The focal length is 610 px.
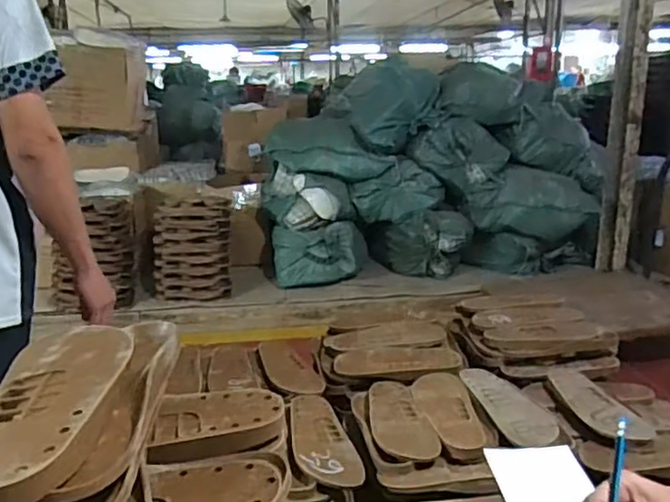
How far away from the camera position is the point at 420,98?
279.3 centimetres

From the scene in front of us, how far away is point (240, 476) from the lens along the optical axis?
0.435m

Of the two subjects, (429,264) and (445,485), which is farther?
(429,264)

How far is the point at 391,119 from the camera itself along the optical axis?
2824 mm

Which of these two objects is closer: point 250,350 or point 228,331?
point 250,350

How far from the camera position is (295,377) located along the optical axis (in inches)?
50.67

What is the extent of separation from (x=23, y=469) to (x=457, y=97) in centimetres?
264.8

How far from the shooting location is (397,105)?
9.211 ft

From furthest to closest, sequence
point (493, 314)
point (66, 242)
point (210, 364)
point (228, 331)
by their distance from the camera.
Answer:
point (228, 331)
point (493, 314)
point (210, 364)
point (66, 242)

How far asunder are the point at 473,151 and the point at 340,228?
68.1 centimetres

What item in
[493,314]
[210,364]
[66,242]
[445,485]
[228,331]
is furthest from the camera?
[228,331]

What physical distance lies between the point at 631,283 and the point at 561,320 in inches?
52.52

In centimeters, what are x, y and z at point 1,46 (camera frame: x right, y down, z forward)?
(-48.6, -29.8, 88.1)

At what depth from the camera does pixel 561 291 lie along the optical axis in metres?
2.550

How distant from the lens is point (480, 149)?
8.887ft

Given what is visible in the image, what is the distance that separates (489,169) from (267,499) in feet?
8.234

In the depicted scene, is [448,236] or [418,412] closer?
[418,412]

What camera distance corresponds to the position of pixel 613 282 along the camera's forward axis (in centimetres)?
258.8

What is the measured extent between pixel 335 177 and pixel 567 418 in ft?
6.346

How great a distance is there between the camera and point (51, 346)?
510 mm

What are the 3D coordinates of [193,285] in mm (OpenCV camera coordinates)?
(-615, 151, 2644)

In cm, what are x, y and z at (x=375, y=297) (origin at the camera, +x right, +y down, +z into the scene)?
(17.8, 20.4, 270.5)

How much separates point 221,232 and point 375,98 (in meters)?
0.944
